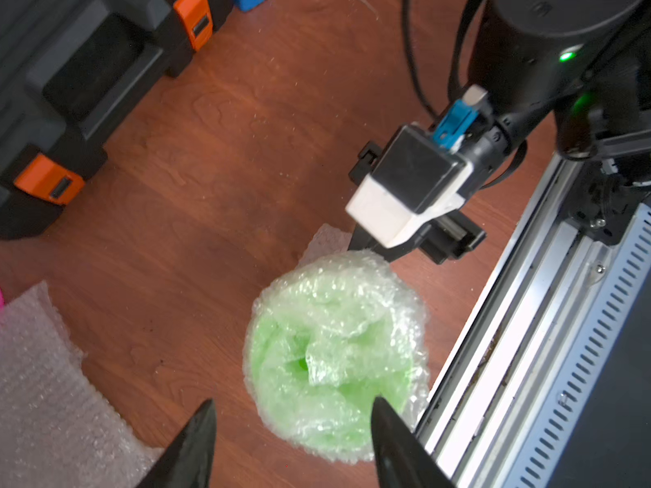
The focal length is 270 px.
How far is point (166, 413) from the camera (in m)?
0.29
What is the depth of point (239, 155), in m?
0.33
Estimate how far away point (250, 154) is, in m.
0.33
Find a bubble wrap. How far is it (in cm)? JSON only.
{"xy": [336, 330], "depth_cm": 14.1}
